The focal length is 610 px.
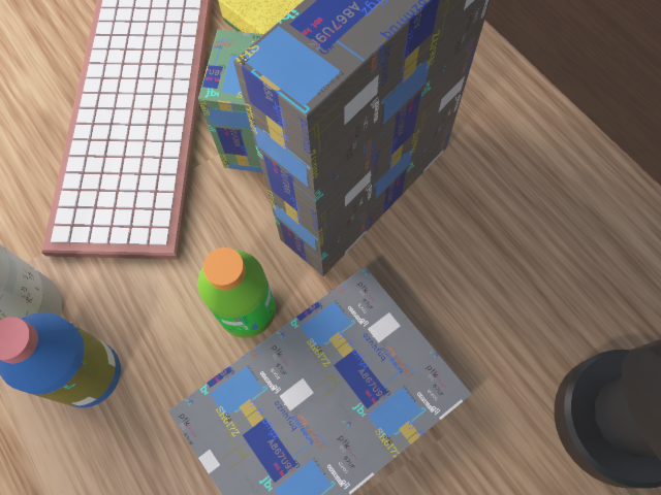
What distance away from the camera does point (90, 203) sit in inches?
23.45

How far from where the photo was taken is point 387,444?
19.52 inches

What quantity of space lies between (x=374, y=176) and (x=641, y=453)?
29.5 centimetres

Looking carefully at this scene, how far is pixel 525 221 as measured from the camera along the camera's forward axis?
0.597 metres

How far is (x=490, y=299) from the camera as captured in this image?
22.41 inches

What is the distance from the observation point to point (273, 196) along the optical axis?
0.496 m

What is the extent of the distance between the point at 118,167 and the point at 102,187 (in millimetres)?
25

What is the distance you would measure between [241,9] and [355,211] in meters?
0.288

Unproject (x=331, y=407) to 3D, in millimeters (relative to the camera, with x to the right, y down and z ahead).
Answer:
(0, 133, 508)

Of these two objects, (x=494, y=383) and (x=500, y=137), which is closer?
(x=494, y=383)

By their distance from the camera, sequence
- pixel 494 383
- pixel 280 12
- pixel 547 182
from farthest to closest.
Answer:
1. pixel 280 12
2. pixel 547 182
3. pixel 494 383

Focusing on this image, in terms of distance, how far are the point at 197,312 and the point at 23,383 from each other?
165 mm

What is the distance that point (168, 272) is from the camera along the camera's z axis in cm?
58.6

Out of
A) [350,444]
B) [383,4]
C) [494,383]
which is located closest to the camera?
[383,4]

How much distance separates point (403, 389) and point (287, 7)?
418 millimetres

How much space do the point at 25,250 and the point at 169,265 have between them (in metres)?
0.145

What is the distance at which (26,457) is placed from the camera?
527mm

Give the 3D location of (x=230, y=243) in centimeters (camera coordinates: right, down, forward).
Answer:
(-9.7, -0.4, 59.5)

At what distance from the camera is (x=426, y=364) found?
0.519 metres

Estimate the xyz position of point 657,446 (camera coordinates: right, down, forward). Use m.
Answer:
(0.206, 0.125, 0.386)

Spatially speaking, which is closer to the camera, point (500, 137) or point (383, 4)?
point (383, 4)

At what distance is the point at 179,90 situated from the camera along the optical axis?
0.642 m
